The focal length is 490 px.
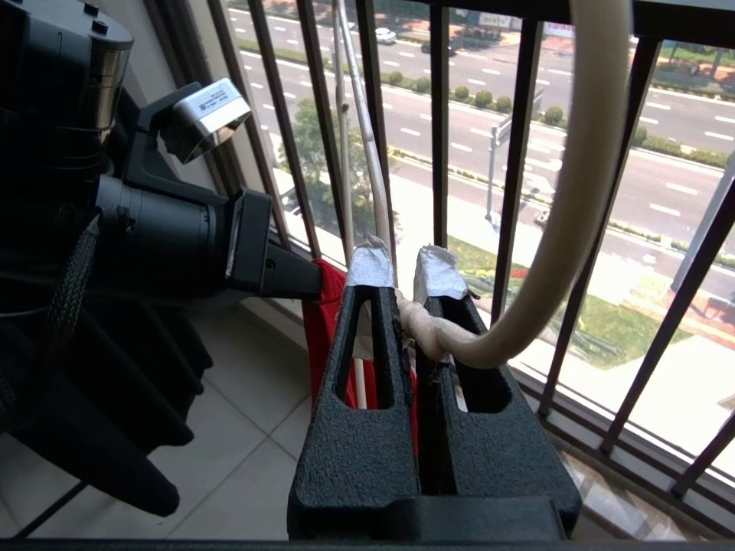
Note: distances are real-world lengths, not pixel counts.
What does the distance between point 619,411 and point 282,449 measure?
89.2cm

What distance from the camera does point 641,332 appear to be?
78.2cm

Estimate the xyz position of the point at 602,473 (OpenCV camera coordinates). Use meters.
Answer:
(0.451, 0.380, 0.948)

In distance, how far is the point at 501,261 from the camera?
872mm

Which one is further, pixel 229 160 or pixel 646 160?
pixel 229 160

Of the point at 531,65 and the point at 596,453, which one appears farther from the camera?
the point at 596,453

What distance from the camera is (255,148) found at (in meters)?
1.26

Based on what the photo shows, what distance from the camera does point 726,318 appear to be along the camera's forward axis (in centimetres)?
66.6

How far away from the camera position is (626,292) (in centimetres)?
75.6

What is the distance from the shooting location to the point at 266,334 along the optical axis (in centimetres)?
164.4

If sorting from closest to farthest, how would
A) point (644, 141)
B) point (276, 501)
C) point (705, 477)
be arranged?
point (644, 141), point (705, 477), point (276, 501)

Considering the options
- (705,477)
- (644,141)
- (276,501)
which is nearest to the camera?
(644,141)

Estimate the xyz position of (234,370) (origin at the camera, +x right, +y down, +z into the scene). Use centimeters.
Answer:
(-41.8, 30.4, 158.2)

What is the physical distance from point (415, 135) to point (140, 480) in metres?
0.70

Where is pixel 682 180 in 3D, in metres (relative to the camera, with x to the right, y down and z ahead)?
(0.383, -0.114, 0.605)

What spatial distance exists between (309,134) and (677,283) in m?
0.76

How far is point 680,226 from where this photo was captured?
639mm

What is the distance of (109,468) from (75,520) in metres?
0.97

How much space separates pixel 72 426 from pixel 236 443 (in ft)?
2.94

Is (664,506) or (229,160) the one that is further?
(229,160)

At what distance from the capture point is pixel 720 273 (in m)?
0.63

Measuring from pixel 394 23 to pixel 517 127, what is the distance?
0.25 metres

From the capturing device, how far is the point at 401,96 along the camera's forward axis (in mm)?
840
